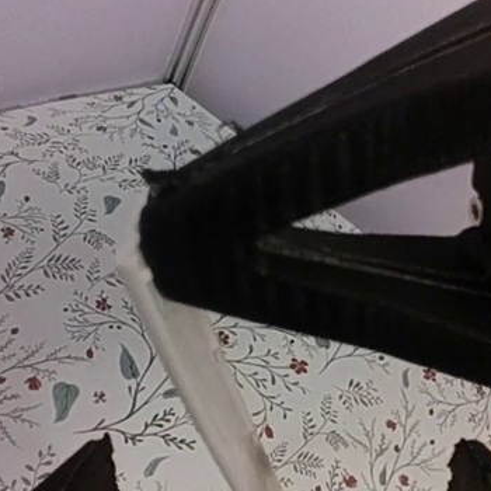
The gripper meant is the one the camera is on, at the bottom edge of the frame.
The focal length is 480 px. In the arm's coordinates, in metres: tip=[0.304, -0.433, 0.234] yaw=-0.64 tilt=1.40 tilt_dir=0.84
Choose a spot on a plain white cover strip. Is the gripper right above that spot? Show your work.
Plain white cover strip: at (181, 331)
Spot straight below the gripper: (283, 468)
Offset right in the picture ≈ -0.032 m
Offset up in the picture ≈ 0.003 m
Picture right, in the arm's axes = (cos(yaw), sin(yaw)) = (cos(-0.64), sin(-0.64)) = (0.802, -0.597)
Picture up, in the arm's axes = (-sin(yaw), cos(yaw)) = (0.597, 0.802)
Move = offset right × picture right + offset up × picture up = -0.032 × (0.802, -0.597) + 0.003 × (0.597, 0.802) = (-0.024, 0.022) m
New position = tip + move = (0.304, -0.433) + (-0.024, 0.022) = (0.280, -0.411) m
Length of the move = √((-0.024)² + 0.022²) = 0.033 m
Lined up (within 0.02 m)? 0.033 ≥ 0.02, so no
